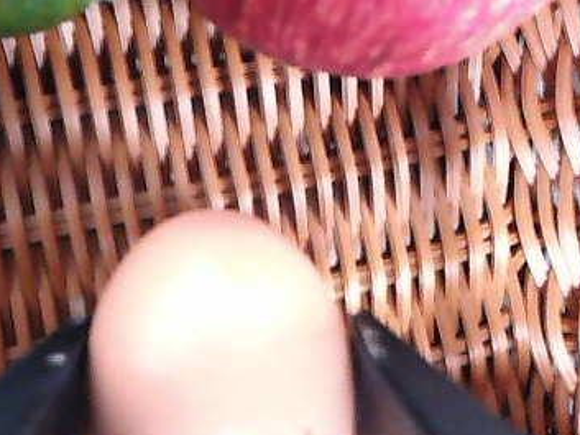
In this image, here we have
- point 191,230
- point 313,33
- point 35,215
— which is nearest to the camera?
point 313,33

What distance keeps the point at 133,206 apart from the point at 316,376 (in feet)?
0.167

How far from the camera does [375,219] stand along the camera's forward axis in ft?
0.488

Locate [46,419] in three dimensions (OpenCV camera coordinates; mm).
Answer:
(-31, 25, 95)

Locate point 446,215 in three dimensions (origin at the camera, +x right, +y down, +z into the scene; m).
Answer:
(0.031, 0.000, 0.151)

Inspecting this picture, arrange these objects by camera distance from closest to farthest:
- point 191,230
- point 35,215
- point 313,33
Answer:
point 313,33 → point 191,230 → point 35,215

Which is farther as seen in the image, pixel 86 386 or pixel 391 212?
pixel 391 212

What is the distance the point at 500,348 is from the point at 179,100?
0.268 feet

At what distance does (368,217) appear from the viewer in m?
0.149

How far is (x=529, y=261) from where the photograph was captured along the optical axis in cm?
15.2

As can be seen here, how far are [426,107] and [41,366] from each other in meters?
0.086

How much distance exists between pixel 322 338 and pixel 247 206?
40 mm

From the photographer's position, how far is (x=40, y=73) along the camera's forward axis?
0.436 feet

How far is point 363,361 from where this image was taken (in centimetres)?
11.1

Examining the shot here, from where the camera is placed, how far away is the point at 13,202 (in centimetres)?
13.4

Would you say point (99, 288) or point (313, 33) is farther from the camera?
point (99, 288)

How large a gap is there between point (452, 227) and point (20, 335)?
8.6cm

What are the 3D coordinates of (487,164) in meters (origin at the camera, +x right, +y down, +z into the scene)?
(0.039, -0.011, 0.152)

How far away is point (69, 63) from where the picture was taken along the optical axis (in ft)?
0.438

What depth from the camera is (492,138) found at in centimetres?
15.0

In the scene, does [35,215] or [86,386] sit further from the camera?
[35,215]

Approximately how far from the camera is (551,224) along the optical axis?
147 millimetres
